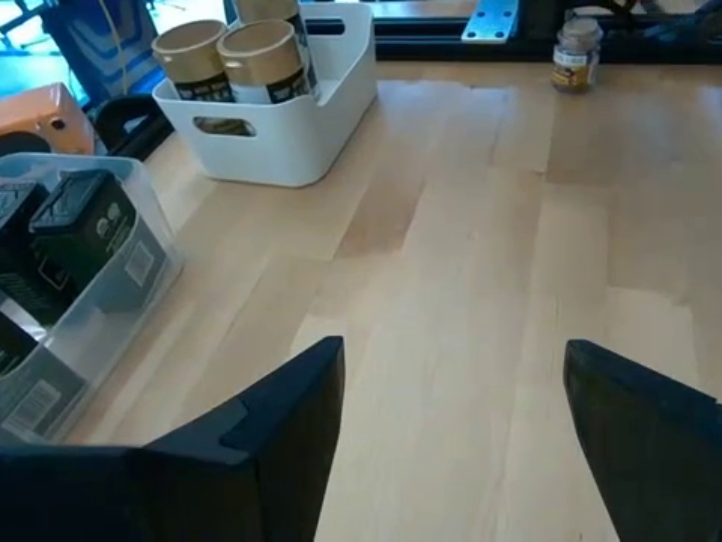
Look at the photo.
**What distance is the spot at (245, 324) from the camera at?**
332 millimetres

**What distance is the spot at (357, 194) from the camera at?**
404 millimetres

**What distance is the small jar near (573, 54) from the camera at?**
430 millimetres

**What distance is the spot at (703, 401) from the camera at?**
70 millimetres

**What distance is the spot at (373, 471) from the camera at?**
249 millimetres

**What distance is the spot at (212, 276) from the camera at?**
370 millimetres

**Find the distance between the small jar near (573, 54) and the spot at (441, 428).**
363 millimetres

